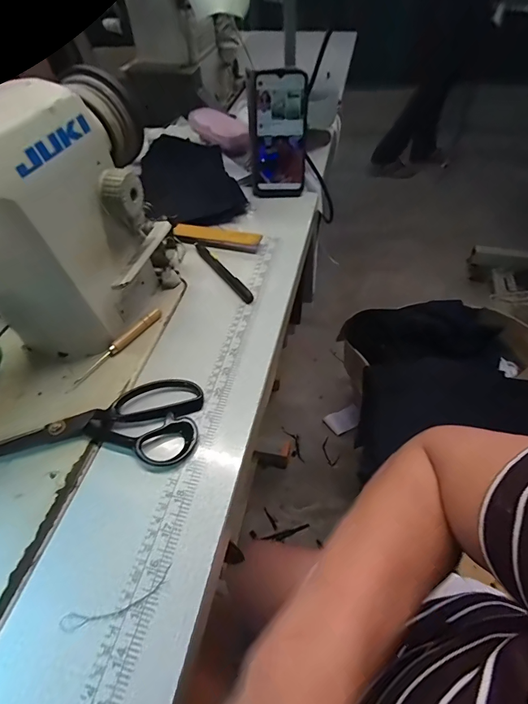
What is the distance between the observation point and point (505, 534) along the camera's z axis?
19.1 centimetres

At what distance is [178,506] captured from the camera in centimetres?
29.2

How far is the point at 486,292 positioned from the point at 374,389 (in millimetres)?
1182

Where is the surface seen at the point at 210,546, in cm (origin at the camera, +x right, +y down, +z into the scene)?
(-4.0, 14.3, 27.5)

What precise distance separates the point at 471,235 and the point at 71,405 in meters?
1.735

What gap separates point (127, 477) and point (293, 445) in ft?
2.850

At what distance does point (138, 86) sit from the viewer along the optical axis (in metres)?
0.730

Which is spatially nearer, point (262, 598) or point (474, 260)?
point (262, 598)

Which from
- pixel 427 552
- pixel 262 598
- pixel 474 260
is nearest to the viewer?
pixel 427 552

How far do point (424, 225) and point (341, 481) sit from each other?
1.207m

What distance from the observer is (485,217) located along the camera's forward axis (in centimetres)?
156.2

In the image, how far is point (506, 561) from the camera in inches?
7.51

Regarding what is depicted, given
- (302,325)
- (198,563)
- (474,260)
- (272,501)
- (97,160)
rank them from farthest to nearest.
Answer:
(474,260) > (302,325) > (272,501) > (97,160) > (198,563)

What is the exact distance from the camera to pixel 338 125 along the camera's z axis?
30.31 inches

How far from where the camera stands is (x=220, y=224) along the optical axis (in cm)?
54.5

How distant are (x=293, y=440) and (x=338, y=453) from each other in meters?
0.142

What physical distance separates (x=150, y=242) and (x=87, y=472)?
0.763 feet

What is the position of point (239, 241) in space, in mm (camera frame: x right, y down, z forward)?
(-32, -147, 495)

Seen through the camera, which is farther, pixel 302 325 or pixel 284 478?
pixel 302 325

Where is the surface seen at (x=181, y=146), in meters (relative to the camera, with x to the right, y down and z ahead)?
(-0.136, -0.336, 0.609)

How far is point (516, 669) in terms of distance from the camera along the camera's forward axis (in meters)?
0.160

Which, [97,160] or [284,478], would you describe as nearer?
[97,160]

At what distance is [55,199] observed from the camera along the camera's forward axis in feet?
0.948
